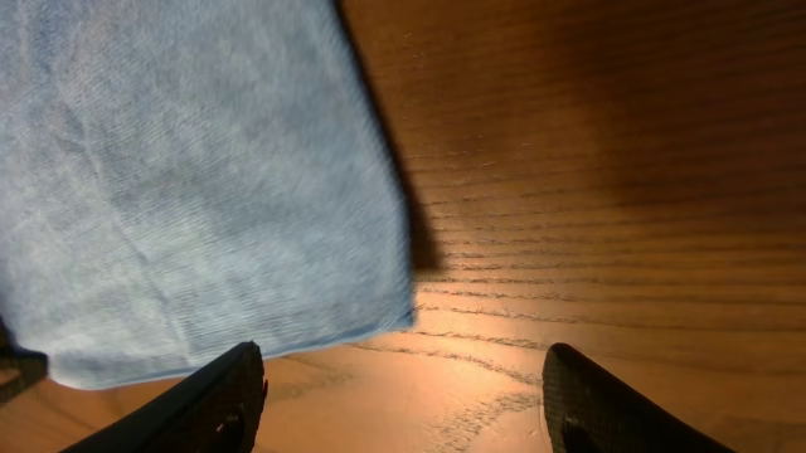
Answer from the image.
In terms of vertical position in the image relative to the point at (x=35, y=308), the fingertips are further down.
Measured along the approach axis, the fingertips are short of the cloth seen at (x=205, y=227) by 100 mm.
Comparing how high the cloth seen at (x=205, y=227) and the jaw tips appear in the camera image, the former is higher.
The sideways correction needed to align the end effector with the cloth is 91 mm left.
